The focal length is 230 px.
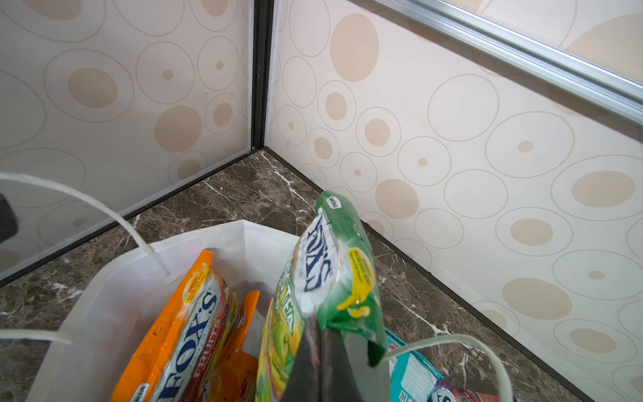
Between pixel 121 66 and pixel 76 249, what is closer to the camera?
pixel 121 66

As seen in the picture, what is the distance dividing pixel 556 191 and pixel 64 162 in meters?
0.798

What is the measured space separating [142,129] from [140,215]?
0.159 meters

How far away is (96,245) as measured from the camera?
402 millimetres

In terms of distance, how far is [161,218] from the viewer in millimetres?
463

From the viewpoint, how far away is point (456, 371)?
1.406ft

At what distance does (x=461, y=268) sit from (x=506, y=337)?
17.5 centimetres

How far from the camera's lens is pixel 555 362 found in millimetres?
496

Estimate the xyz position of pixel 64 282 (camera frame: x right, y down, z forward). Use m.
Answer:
(-0.408, 0.125, 0.357)

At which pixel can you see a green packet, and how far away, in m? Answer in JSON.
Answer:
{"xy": [323, 278], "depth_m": 0.093}

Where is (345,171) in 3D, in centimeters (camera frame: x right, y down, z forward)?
(6.3, -6.7, 59.4)

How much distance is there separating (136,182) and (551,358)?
0.978 m

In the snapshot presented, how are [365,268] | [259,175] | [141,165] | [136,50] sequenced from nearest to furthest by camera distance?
[365,268], [136,50], [141,165], [259,175]

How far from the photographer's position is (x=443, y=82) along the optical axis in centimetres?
37.9

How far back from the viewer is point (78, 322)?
13.9 cm

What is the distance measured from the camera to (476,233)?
0.473 m

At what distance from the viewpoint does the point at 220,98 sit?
538mm

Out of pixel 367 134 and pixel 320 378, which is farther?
pixel 367 134
